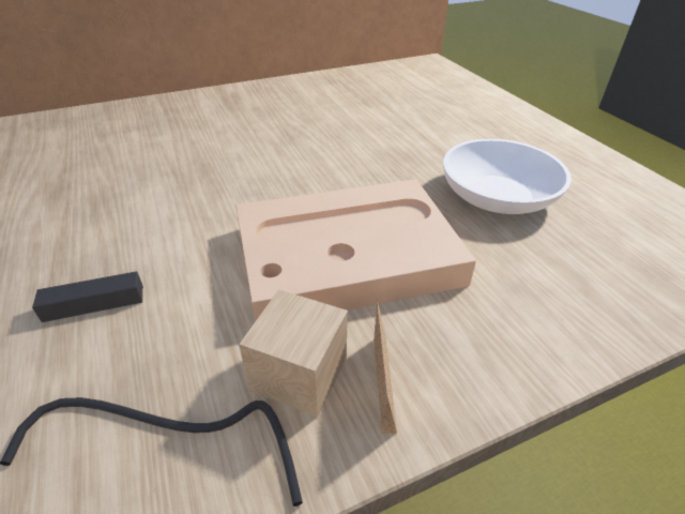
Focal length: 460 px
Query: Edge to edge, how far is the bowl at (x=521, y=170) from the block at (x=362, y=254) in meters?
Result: 0.035
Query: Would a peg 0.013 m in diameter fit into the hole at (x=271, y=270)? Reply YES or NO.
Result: YES
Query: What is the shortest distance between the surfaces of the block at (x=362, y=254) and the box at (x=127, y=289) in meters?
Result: 0.095
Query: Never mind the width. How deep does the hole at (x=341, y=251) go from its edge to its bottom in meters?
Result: 0.010
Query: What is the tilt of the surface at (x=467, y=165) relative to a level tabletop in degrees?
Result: 42
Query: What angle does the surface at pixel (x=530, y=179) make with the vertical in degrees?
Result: 55
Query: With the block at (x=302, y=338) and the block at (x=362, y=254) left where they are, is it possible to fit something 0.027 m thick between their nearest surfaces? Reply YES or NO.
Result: NO
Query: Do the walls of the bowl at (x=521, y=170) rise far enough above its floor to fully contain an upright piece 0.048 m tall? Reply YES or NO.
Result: NO
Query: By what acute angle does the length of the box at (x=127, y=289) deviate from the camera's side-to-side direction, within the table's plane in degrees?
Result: 17
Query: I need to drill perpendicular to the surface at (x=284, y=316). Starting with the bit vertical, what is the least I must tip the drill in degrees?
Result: 0
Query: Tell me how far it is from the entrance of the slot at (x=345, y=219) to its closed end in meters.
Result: 0.007
